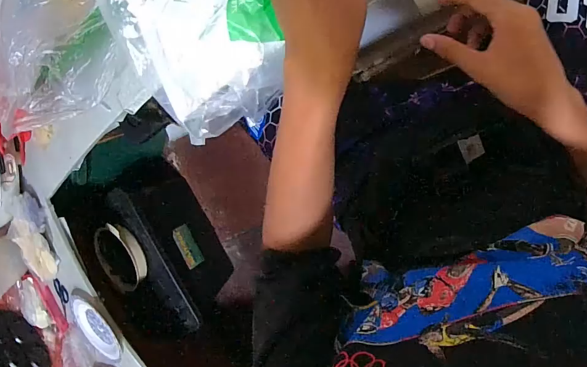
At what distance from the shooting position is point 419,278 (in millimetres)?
310

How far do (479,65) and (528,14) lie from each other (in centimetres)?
5.8

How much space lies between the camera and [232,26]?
0.299 meters

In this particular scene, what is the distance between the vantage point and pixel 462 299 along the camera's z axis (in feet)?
0.860

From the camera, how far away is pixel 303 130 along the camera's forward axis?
0.945 ft

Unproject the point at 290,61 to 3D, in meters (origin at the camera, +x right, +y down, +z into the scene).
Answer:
(-0.005, -0.086, 0.265)

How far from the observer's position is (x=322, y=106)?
0.275 m

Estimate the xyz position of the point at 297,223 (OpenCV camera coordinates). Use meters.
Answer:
(0.003, 0.035, 0.338)

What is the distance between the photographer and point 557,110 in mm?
234

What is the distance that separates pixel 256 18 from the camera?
0.310m

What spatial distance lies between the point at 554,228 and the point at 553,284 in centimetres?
7.7

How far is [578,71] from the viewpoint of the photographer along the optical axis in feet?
1.199

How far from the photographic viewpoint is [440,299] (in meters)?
0.277

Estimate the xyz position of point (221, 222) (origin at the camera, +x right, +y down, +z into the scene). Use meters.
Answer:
(-0.296, 0.157, 1.507)
